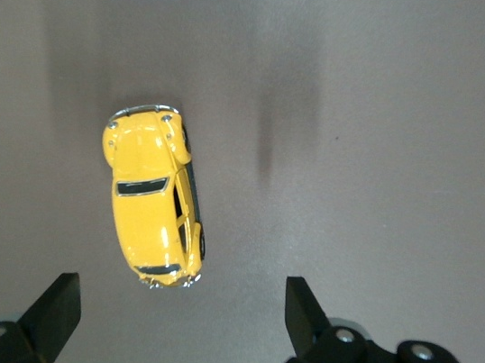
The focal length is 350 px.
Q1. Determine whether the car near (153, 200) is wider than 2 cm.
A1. Yes.

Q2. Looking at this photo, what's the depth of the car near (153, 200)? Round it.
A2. Approx. 19 cm.

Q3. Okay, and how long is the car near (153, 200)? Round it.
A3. Approx. 11 cm.

